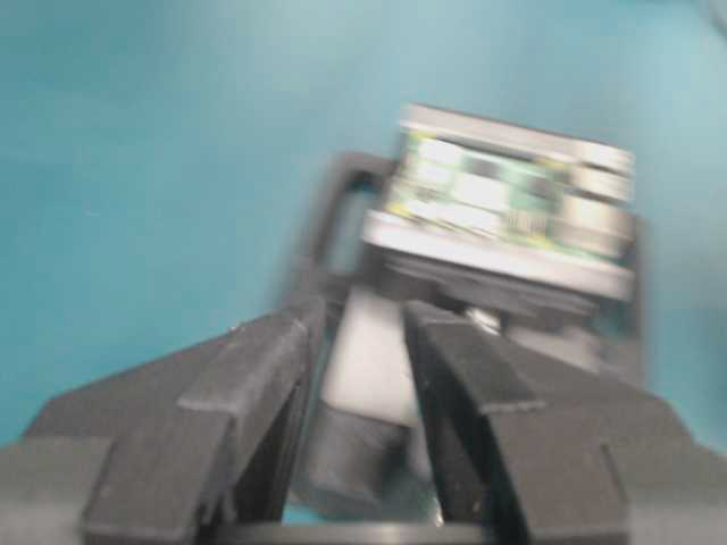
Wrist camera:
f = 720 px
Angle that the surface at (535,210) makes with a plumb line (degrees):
84
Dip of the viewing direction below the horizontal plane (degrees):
53
